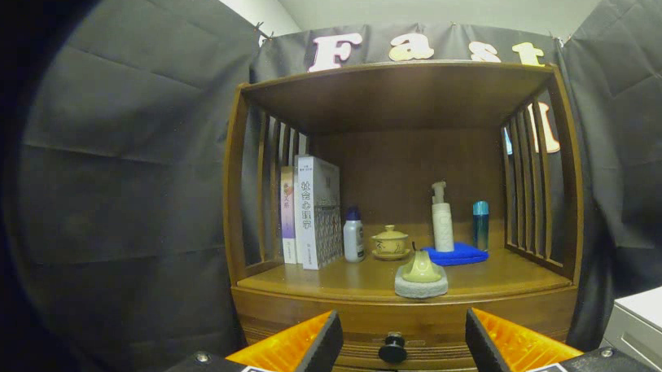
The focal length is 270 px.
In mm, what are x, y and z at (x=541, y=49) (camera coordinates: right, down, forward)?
(1210, -1050, 1066)

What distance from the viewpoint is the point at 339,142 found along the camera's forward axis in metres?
0.74

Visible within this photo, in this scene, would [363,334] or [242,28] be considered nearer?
[363,334]

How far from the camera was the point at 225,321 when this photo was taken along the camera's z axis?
2.867 ft

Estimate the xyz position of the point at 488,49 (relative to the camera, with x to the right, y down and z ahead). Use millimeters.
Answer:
(860, -976, 1188)

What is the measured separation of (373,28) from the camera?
1.45 m

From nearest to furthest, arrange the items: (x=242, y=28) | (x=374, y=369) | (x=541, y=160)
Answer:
(x=374, y=369)
(x=541, y=160)
(x=242, y=28)

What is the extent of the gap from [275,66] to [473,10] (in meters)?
1.66

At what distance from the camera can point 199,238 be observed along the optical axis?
2.947 feet

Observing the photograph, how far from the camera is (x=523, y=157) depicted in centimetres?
44.5

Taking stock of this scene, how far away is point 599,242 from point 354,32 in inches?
76.83

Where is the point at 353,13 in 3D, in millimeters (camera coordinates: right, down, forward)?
(63, -1750, 1891)

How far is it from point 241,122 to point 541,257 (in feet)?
2.02

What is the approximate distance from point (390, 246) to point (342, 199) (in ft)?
0.74

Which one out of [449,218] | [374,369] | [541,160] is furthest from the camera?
[449,218]

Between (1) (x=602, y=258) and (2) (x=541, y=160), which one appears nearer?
(2) (x=541, y=160)

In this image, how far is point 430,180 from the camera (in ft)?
2.14

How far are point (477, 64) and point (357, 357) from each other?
54.4cm

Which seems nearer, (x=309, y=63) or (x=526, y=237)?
(x=526, y=237)

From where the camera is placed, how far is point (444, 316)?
283mm

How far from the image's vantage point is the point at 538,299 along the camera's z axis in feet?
0.80

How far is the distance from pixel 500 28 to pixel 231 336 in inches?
94.78

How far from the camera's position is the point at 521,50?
1.12 m
